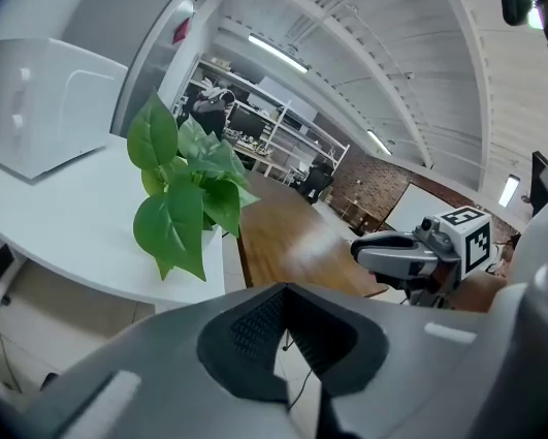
Prompt: How far away does the spot at x=379, y=150 sit from the point where this was shot?
1: 17.07 metres
2: 2.11 metres
3: 8.51 metres
4: 4.24 metres
Response: 4

Prompt: Can you tell me which is farther away, the spot at x=352, y=161 or the spot at x=327, y=96?
1: the spot at x=327, y=96
2: the spot at x=352, y=161
Response: 2

Prompt: Which is closer to the camera if you compare the spot at x=271, y=161 and the spot at x=367, y=130?
1: the spot at x=367, y=130
2: the spot at x=271, y=161
Response: 2

Prompt: Please estimate how far the spot at x=327, y=96 lies from the spot at x=379, y=150.
1: 7.71 metres
2: 4.51 metres
3: 2.64 metres
Response: 3

Prompt: What distance separates the spot at x=254, y=90 from the camera?
1: 2.54 metres
2: 4.62 metres
3: 1.40 metres
4: 0.77 metres
Response: 1

Prompt: What's the camera depth reading for the spot at x=238, y=64?
1: 1.41 metres
2: 0.37 metres
3: 0.73 metres
4: 2.76 metres
Response: 4

Prompt: How far is the spot at x=367, y=130 from the spot at x=238, y=64?
1: 2.06 metres
2: 3.56 metres
Response: 2

